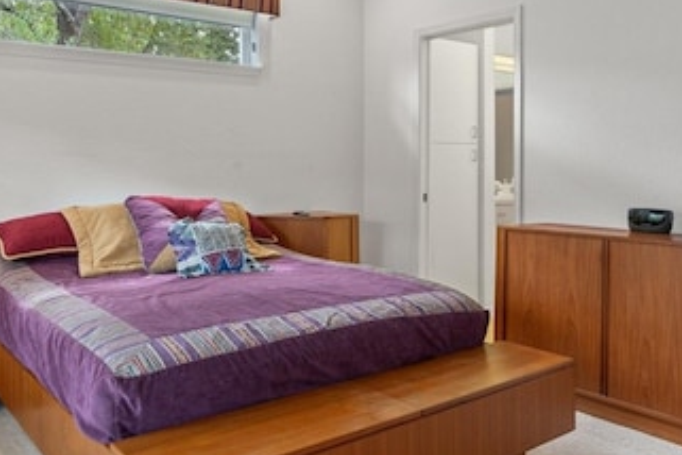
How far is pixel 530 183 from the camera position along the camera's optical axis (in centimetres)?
395

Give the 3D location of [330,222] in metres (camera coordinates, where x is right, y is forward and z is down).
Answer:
(-0.07, 4.53, -0.05)

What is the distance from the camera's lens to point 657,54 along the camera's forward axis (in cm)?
330

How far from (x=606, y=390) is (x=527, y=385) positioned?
37.1 inches

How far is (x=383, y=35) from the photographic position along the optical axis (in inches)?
193

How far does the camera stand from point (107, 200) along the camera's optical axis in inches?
158

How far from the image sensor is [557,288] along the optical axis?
3311mm

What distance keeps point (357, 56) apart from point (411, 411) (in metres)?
3.51

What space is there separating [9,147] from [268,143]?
164 centimetres

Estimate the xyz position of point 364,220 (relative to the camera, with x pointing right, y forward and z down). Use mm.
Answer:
(183, 5164, -72)

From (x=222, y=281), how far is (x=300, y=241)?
1508mm

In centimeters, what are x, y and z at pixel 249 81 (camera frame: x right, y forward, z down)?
(-62, 452, -100)

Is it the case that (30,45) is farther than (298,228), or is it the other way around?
(298,228)

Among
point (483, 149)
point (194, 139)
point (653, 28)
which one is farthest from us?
point (483, 149)

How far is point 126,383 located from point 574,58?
2935 millimetres

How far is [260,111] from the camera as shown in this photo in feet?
15.0

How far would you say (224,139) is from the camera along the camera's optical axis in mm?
4425

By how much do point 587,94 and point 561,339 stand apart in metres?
1.34

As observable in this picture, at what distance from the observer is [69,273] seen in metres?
3.25

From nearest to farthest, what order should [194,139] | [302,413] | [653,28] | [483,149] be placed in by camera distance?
[302,413]
[653,28]
[194,139]
[483,149]

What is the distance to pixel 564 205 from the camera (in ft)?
12.4

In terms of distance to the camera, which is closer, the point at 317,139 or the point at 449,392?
the point at 449,392

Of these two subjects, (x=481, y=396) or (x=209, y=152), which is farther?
(x=209, y=152)
